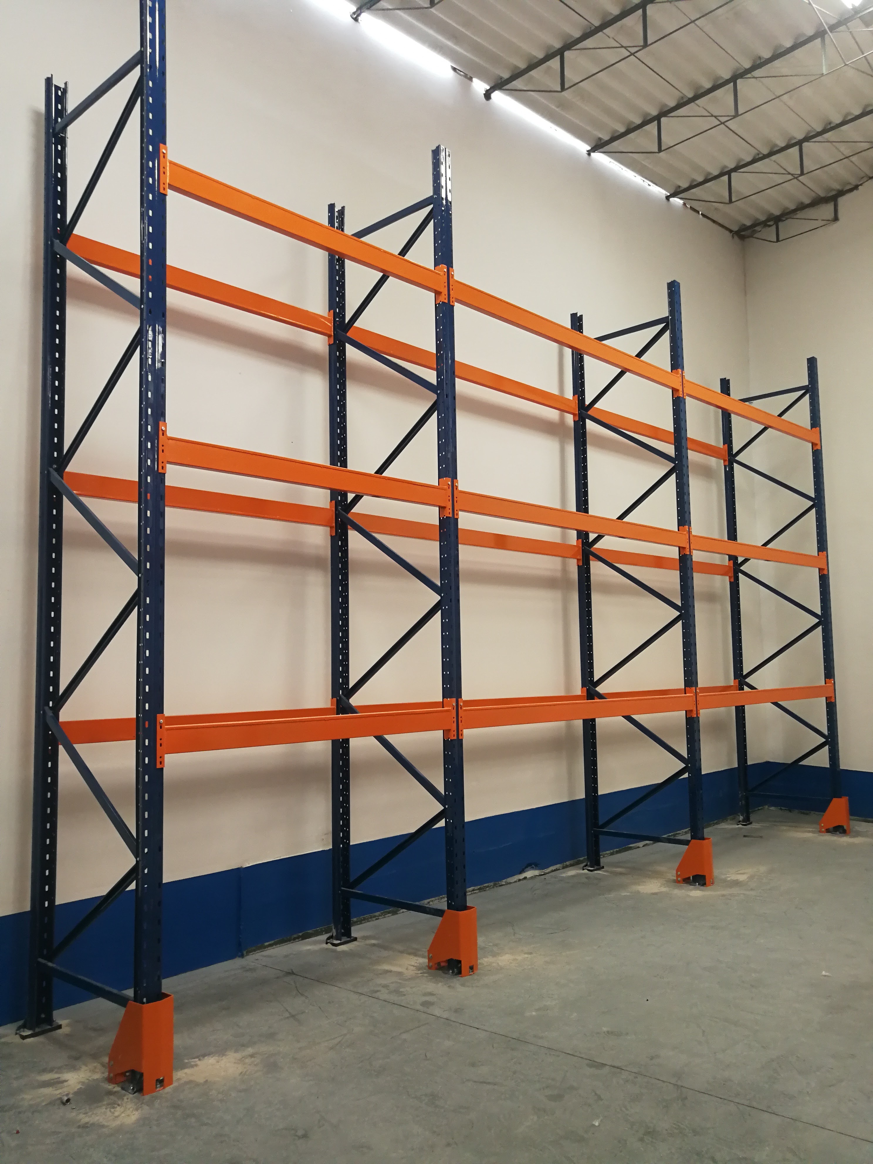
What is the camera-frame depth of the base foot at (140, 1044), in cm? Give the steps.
Edge pixels: (146, 1003), (144, 1095)
Physical size across the line of sight: about 37.8 cm
Apparent size = sqrt((146 - 144)^2 + (1095 - 1003)^2) = 92 px
Focal length: about 910 px
Depth = focal length * physical size / apparent size = 910 * 37.8 / 92 = 373.9 cm
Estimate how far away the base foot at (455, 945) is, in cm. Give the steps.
Edge pixels: (468, 906), (468, 975)
Physical size across the line of sight: about 38.7 cm
Apparent size = 975 - 906 = 69 px
Depth = focal length * physical size / apparent size = 910 * 38.7 / 69 = 510.4 cm
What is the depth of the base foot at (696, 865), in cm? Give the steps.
Edge pixels: (706, 838), (706, 885)
Physical size across the line of sight: about 37.1 cm
Apparent size = 885 - 838 = 47 px
Depth = focal length * physical size / apparent size = 910 * 37.1 / 47 = 718.3 cm
